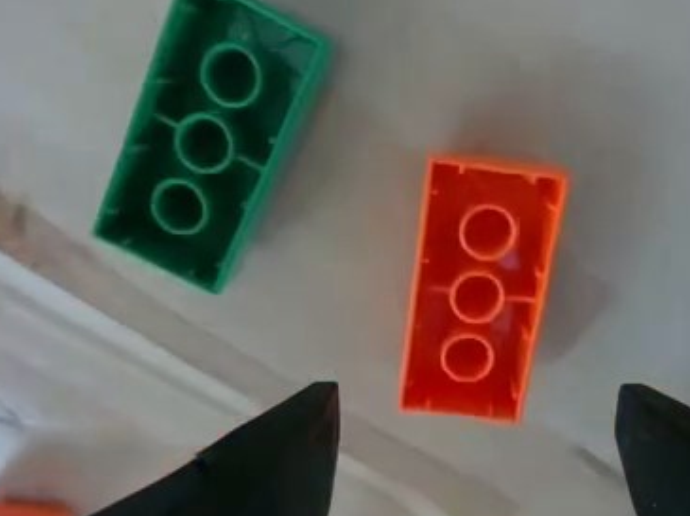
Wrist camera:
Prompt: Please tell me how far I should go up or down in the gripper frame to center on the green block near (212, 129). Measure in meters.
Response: Up 0.046 m.

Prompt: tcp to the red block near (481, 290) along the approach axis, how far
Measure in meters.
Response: Around 0.049 m.

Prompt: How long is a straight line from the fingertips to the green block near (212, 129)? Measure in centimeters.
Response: Around 9.3 cm.

